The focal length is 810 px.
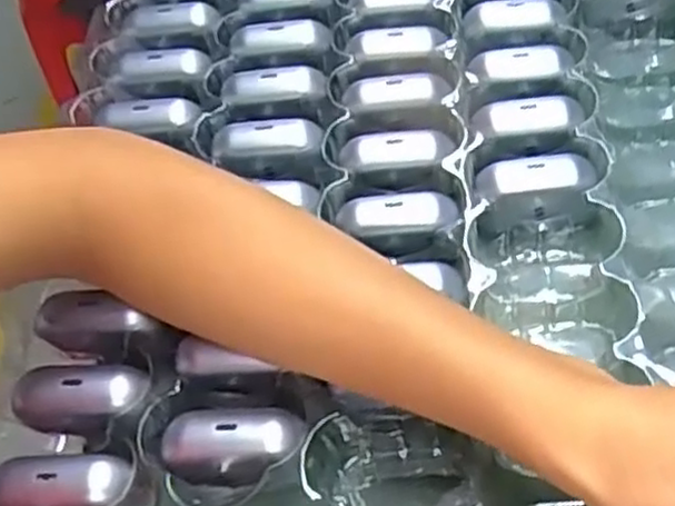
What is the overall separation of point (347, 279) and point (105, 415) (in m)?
0.13

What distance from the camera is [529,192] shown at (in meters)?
0.37

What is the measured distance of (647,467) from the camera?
218 millimetres

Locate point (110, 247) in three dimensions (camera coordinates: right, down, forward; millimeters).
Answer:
(-82, -2, 313)

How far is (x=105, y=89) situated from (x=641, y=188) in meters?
0.29

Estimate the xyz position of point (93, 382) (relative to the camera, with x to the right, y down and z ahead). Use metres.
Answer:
(-0.099, 0.053, 0.353)

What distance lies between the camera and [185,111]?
440 millimetres

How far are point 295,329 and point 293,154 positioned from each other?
0.465 feet

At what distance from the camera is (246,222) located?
31.1 cm

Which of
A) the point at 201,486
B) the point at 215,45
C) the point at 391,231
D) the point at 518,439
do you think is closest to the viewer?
the point at 518,439

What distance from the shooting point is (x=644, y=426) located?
0.22m

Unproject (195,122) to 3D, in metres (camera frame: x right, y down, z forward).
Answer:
(-0.072, -0.068, 0.431)

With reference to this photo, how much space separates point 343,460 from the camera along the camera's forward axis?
1.115 feet

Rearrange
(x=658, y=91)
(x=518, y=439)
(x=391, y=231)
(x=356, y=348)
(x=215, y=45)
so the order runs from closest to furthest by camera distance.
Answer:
(x=518, y=439) → (x=356, y=348) → (x=391, y=231) → (x=658, y=91) → (x=215, y=45)

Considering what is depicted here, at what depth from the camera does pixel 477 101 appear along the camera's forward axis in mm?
403

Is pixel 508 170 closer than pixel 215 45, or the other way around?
pixel 508 170

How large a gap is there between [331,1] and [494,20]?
0.10 meters

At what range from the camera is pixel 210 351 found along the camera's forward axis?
0.35 m

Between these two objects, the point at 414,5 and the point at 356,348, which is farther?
the point at 414,5

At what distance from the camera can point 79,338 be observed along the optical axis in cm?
37.9

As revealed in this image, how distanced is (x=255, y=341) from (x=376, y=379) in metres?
0.05

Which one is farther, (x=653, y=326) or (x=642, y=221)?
(x=642, y=221)

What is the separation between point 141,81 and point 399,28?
14.7cm
